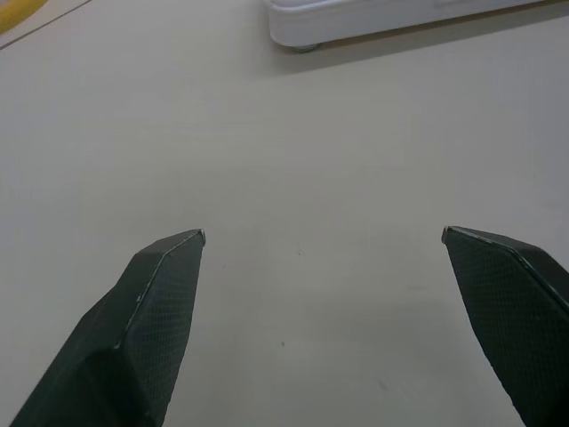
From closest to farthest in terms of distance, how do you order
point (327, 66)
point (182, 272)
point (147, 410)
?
point (147, 410)
point (182, 272)
point (327, 66)

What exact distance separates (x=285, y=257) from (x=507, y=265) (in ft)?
0.232

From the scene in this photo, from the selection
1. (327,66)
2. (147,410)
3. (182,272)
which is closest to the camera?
(147,410)

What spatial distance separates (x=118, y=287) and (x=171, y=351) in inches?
0.71

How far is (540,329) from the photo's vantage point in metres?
0.063

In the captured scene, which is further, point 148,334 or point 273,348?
point 273,348

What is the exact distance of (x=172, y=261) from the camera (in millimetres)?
76

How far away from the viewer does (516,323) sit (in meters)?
0.070

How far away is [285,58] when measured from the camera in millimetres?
203

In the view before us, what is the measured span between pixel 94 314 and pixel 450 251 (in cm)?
8.9

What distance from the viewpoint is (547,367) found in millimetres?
62

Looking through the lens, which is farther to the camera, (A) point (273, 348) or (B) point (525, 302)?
(A) point (273, 348)

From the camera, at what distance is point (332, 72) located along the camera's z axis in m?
0.191

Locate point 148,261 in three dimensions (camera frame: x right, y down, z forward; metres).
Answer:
(-0.028, 0.009, 0.071)

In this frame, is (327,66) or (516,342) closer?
(516,342)

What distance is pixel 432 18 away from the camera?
0.619 feet

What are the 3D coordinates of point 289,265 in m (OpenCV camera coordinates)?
(0.002, 0.018, 0.124)

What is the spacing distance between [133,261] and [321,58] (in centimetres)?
17.0

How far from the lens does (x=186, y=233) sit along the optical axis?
0.311ft

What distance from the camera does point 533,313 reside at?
0.065 meters

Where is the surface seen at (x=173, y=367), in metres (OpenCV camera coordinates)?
(-0.023, 0.032, 0.072)

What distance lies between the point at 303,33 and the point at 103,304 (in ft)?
0.574

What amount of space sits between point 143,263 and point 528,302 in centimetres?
7.6
